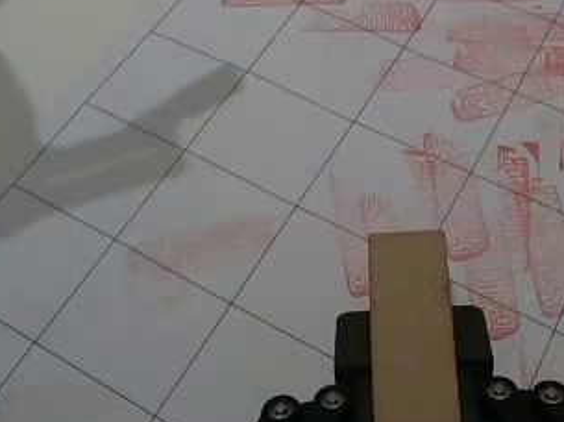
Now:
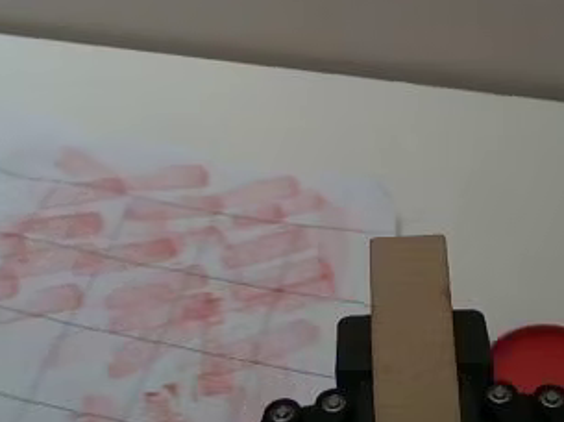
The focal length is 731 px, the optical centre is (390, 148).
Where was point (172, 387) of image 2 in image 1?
[533, 147]
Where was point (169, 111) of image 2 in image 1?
out of view
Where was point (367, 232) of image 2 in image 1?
out of view
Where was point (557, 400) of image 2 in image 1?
on the gripper
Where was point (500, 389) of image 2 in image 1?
on the gripper
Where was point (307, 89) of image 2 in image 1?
out of view
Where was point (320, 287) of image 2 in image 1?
out of view
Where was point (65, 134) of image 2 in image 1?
out of view
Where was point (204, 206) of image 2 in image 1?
out of view
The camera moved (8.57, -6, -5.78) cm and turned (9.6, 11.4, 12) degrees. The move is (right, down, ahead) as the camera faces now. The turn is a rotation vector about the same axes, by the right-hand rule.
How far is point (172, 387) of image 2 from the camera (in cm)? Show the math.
In image 1: (533, 147)
Lens distortion: small
Without the rotation = (533, 147) rotated by (-9.6, -11.4, -12) degrees = (397, 254)
Parallax in x = 397 - 172 = 225 px
Pixels from centre = 397 - 390 = 7 px
Depth = (focal length × move right - pixels from centre × move ahead) / parallax = (731 × 8.57 - 7 × (-5.78)) / 225 = (6264.67 - (-40.46)) / 225 = 6305.13 / 225 = 28.0 cm
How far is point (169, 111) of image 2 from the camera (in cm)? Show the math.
In image 1: out of view, so can't triangulate
Depth ≈ 37.2 cm
